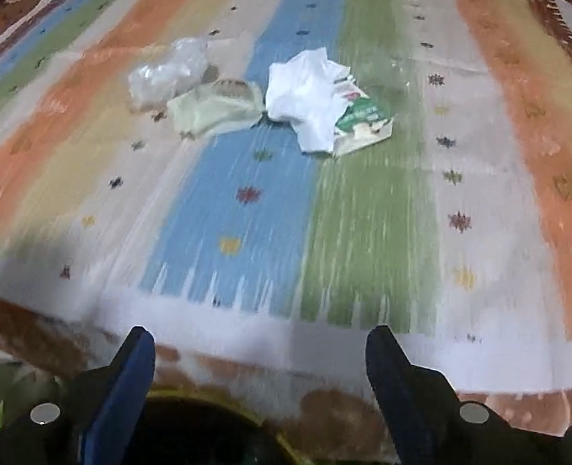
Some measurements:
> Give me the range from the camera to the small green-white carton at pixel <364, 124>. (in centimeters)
Roughly 40.3 cm from the viewpoint.
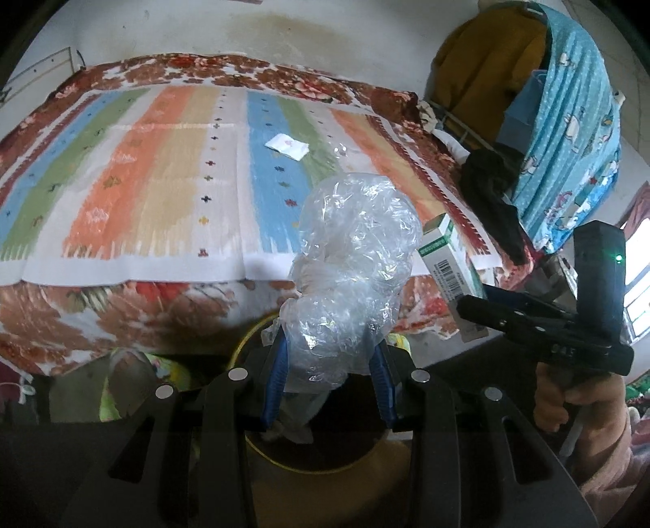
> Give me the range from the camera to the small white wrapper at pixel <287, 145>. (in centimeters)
Roughly 53.2 cm from the viewpoint.
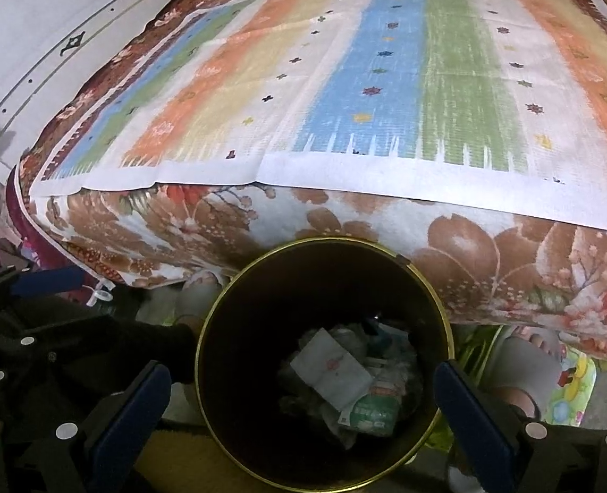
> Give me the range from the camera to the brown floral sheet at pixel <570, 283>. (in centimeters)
Roughly 22.6 cm from the viewpoint.
